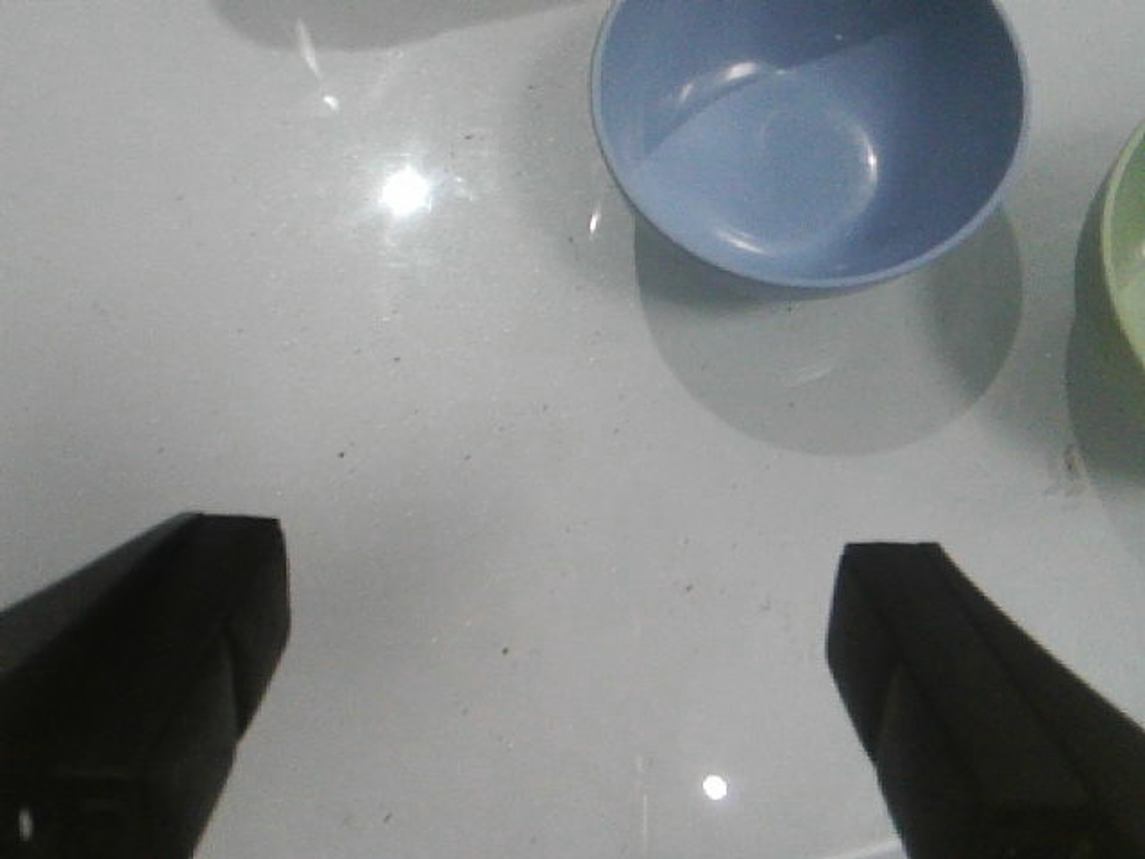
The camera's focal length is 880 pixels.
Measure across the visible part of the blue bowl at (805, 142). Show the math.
Physical size ~ 12.7 cm
Edges: (602, 144), (1022, 144)
Apparent size = 1022 - 602 = 420 px
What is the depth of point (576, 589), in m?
0.293
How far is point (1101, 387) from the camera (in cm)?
30.5
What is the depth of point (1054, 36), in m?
0.344
